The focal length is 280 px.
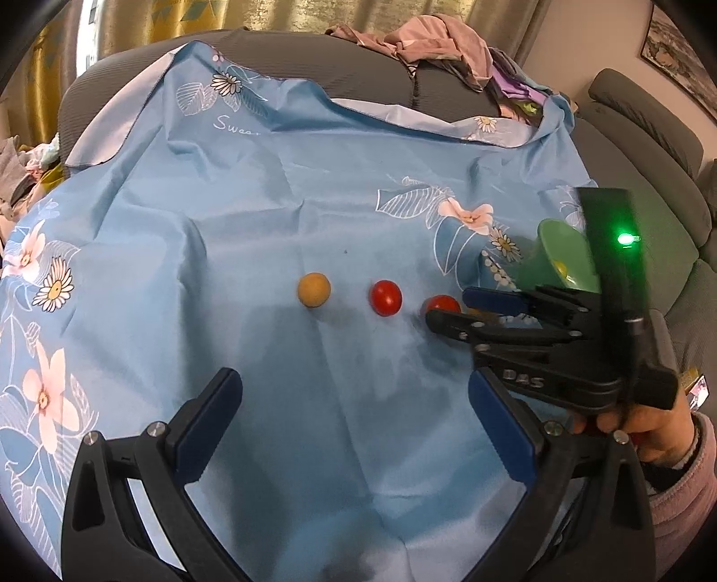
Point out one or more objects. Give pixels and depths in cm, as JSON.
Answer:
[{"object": "blue floral cloth", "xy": [268, 201], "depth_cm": 23.3}, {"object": "soft grey sofa", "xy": [359, 67], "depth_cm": 41.2}]

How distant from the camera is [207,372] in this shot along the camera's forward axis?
0.150 m

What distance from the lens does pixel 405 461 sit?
0.514 feet

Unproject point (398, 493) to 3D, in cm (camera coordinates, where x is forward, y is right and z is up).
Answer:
(14.1, 2.5, -12.9)

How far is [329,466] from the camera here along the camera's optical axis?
0.145m

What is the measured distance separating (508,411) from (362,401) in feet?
0.390

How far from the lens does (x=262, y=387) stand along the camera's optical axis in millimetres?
166

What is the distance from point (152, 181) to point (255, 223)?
0.182 metres

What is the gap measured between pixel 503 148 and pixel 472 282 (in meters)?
0.489

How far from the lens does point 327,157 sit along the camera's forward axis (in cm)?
36.6

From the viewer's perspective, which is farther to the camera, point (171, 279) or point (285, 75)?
point (285, 75)

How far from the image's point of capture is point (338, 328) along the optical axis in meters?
0.210

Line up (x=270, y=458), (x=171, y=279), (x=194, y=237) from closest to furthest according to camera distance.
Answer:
(x=270, y=458), (x=171, y=279), (x=194, y=237)

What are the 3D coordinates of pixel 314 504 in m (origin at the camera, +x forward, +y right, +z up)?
(0.127, -0.027, -0.127)

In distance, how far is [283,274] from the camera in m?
0.228

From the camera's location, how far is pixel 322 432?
0.520ft

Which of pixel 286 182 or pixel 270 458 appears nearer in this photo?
pixel 270 458

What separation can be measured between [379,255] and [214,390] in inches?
8.27
